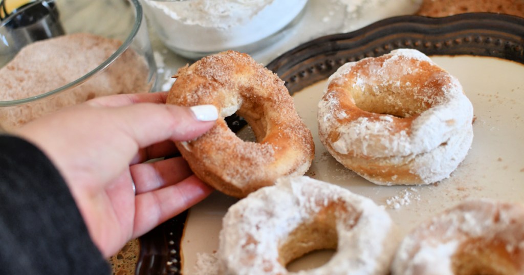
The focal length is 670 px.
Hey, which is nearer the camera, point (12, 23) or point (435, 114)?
That's point (435, 114).
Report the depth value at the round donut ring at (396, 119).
Around 0.348 meters.
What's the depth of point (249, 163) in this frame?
0.336 meters or so.
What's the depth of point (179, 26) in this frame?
Roughly 0.442 meters.
